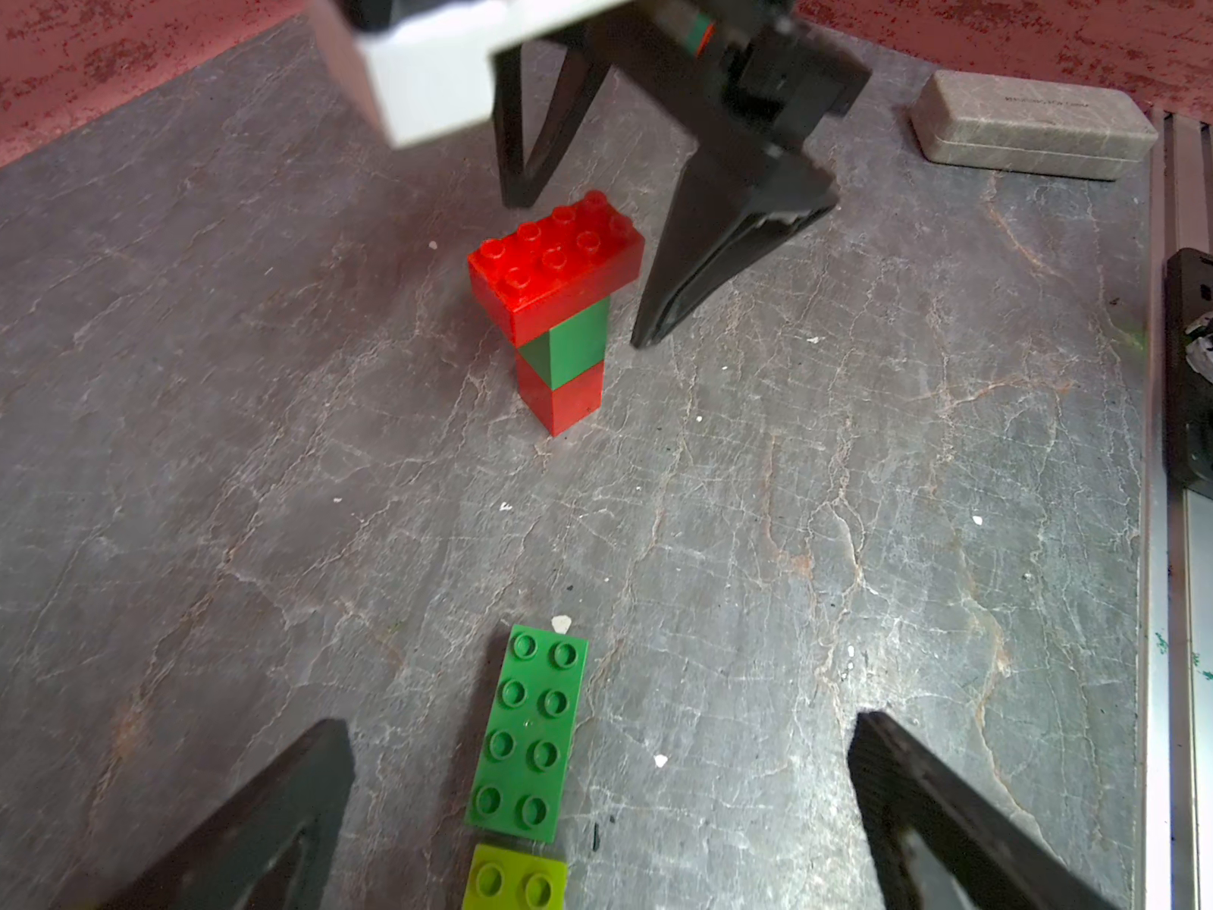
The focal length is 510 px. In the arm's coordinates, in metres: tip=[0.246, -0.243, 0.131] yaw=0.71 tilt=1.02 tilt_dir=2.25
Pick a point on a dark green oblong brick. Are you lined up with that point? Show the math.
Dark green oblong brick: at (529, 732)
Where the gripper would land if it went straight down: (586, 764)
Error right in the image ~ -0.022 m
Error up in the image ~ 0.008 m
Image right, in the arm's axes = (cos(yaw), sin(yaw)) = (cos(0.71), sin(0.71)) = (0.758, 0.652)
Image up, in the arm's axes = (-sin(yaw), cos(yaw)) = (-0.652, 0.758)
Move = error right * image right + error up * image up = -0.022 * (0.758, 0.652) + 0.008 * (-0.652, 0.758) = (-0.022, -0.008) m
Goal = tip + move = (0.246, -0.243) + (-0.022, -0.008) = (0.224, -0.251) m
Length of the move = sqrt((-0.022)**2 + (-0.008)**2) = 0.023 m
Lined up (within 0.02 m)? 0.023 >= 0.02, so no
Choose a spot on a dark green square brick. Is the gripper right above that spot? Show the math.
Dark green square brick: at (571, 338)
Where the gripper would land if it went straight down: (586, 764)
Error right in the image ~ -0.010 m
Error up in the image ~ 0.146 m
Image right, in the arm's axes = (cos(yaw), sin(yaw)) = (cos(0.71), sin(0.71)) = (0.758, 0.652)
Image up, in the arm's axes = (-sin(yaw), cos(yaw)) = (-0.652, 0.758)
Move = error right * image right + error up * image up = -0.010 * (0.758, 0.652) + 0.146 * (-0.652, 0.758) = (-0.103, 0.104) m
Goal = tip + move = (0.246, -0.243) + (-0.103, 0.104) = (0.143, -0.139) m
Length of the move = sqrt((-0.103)**2 + 0.104**2) = 0.146 m
Lined up (within 0.02 m)? 0.146 >= 0.02, so no
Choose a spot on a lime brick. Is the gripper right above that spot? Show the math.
Lime brick: at (516, 878)
Where the gripper would land if it went straight down: (586, 764)
Error right in the image ~ -0.023 m
Error up in the image ~ -0.032 m
Image right, in the arm's axes = (cos(yaw), sin(yaw)) = (cos(0.71), sin(0.71)) = (0.758, 0.652)
Image up, in the arm's axes = (-sin(yaw), cos(yaw)) = (-0.652, 0.758)
Move = error right * image right + error up * image up = -0.023 * (0.758, 0.652) + (-0.032) * (-0.652, 0.758) = (0.003, -0.039) m
Goal = tip + move = (0.246, -0.243) + (0.003, -0.039) = (0.249, -0.282) m
Length of the move = sqrt(0.003**2 + (-0.039)**2) = 0.039 m
Lined up (within 0.02 m)? 0.039 >= 0.02, so no
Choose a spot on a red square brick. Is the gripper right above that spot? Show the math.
Red square brick: at (562, 399)
Where the gripper would land if it went straight down: (586, 764)
Error right in the image ~ -0.015 m
Error up in the image ~ 0.144 m
Image right, in the arm's axes = (cos(yaw), sin(yaw)) = (cos(0.71), sin(0.71)) = (0.758, 0.652)
Image up, in the arm's axes = (-sin(yaw), cos(yaw)) = (-0.652, 0.758)
Move = error right * image right + error up * image up = -0.015 * (0.758, 0.652) + 0.144 * (-0.652, 0.758) = (-0.105, 0.099) m
Goal = tip + move = (0.246, -0.243) + (-0.105, 0.099) = (0.141, -0.144) m
Length of the move = sqrt((-0.105)**2 + 0.099**2) = 0.144 m
Lined up (within 0.02 m)? 0.144 >= 0.02, so no
